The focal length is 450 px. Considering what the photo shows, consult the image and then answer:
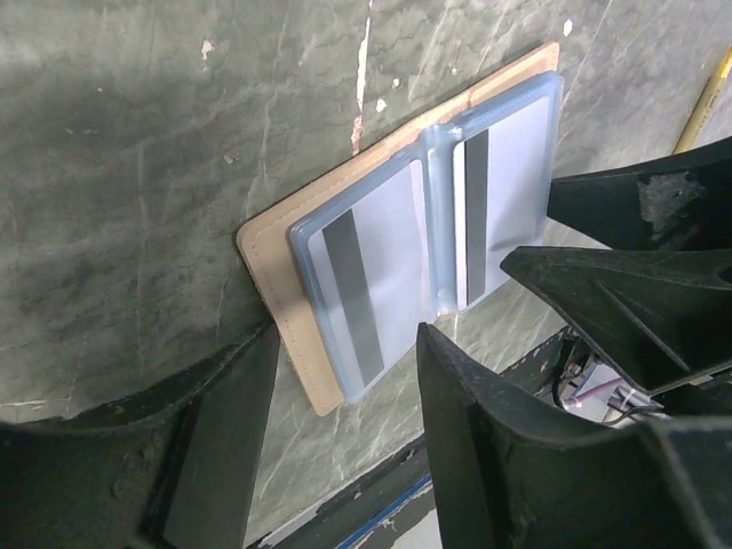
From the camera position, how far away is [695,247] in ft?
0.679

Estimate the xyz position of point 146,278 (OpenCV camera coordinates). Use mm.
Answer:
(-57, 0, 117)

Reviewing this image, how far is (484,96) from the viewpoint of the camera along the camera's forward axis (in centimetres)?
16.9

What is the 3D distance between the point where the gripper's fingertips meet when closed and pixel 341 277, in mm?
21

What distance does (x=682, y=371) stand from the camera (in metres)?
0.171

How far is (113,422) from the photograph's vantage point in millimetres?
68

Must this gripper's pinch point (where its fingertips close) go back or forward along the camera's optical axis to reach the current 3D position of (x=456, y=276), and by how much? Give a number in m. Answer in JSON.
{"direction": "forward", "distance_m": 0.049}

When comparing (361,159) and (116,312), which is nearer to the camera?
(116,312)

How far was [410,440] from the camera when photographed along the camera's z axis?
0.913 feet

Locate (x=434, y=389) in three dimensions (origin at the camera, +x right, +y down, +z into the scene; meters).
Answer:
(0.016, 0.026, 0.103)

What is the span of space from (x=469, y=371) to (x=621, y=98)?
24.5cm

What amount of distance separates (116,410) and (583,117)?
0.257 meters

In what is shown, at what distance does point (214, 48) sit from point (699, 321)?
0.185 metres

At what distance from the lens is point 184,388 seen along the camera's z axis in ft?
0.291

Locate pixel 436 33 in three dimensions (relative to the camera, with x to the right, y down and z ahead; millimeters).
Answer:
(23, -80, 146)

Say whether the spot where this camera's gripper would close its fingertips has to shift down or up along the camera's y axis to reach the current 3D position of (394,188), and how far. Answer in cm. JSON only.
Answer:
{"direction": "up", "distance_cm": 4.9}

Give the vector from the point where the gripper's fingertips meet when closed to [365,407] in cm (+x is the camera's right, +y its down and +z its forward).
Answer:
(-0.1, 4.6, 7.5)

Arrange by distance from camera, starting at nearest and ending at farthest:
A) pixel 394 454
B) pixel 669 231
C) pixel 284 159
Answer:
pixel 284 159 < pixel 669 231 < pixel 394 454

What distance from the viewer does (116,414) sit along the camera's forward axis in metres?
0.073

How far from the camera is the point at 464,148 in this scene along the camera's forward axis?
0.530 feet

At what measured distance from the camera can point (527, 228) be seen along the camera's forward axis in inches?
8.64

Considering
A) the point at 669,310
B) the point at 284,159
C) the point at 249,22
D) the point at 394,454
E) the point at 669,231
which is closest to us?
the point at 249,22

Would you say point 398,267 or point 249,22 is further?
point 398,267

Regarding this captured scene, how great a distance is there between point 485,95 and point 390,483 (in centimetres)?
23.1

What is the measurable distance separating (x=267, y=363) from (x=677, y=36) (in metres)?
0.322

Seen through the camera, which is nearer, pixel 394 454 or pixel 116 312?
pixel 116 312

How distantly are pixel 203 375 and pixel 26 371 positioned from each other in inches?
1.93
